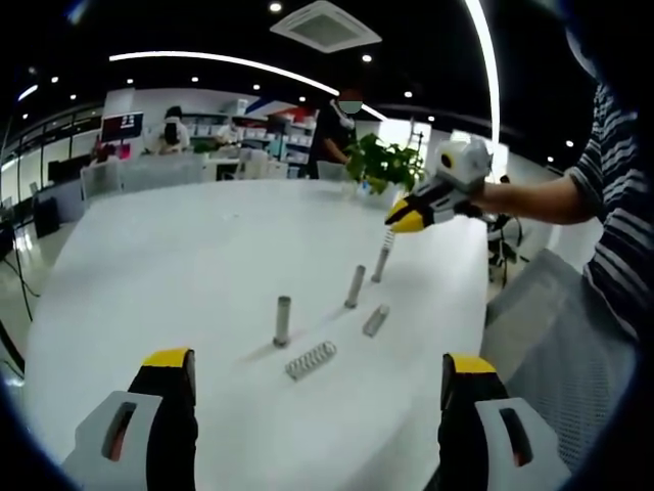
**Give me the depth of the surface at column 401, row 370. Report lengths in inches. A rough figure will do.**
roughly 8 inches

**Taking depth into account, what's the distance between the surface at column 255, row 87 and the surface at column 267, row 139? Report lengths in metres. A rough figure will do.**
roughly 1.50 metres

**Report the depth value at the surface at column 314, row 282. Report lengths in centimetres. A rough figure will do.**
roughly 32 centimetres

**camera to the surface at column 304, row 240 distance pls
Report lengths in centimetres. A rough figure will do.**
roughly 46 centimetres

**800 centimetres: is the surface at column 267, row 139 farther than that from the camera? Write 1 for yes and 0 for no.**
0

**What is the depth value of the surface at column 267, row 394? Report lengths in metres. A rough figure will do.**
roughly 0.15 metres

